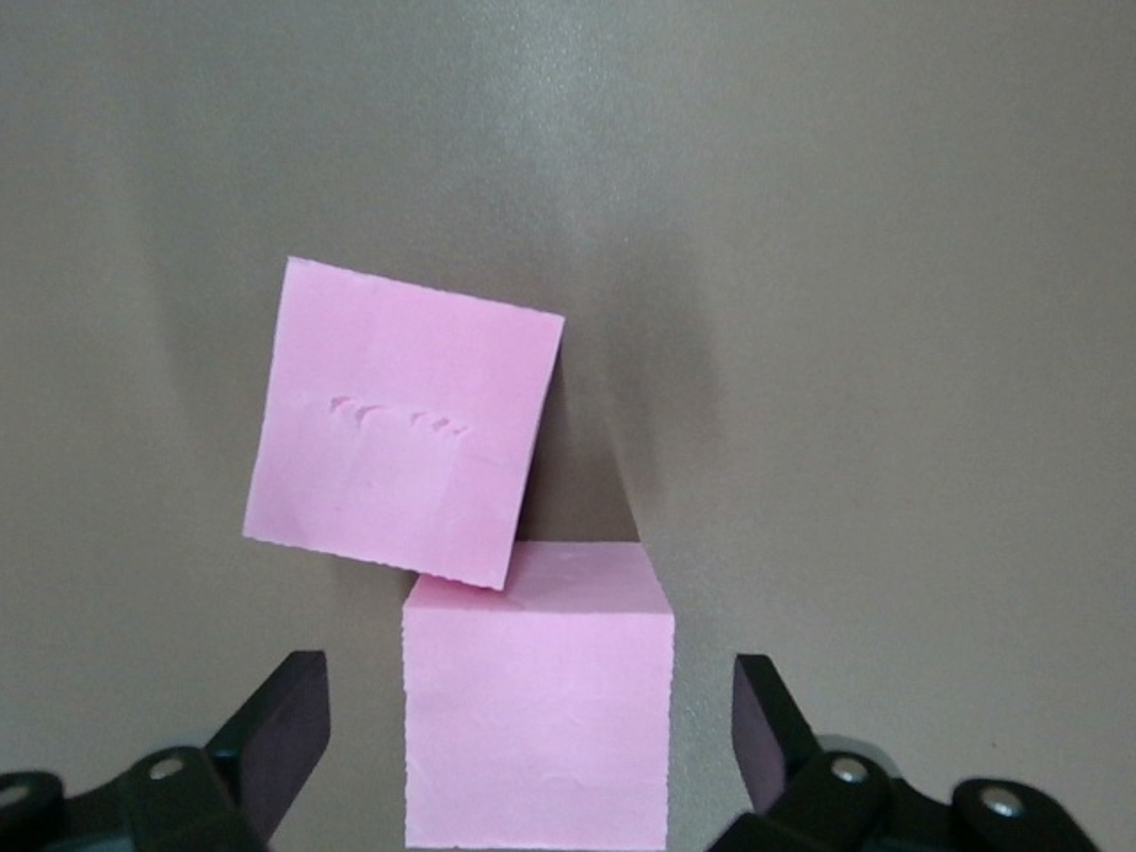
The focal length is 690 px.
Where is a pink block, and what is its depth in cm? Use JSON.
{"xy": [538, 682], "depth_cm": 15.8}
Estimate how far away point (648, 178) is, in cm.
20.4
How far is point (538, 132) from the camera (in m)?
0.20
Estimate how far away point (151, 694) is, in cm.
21.8
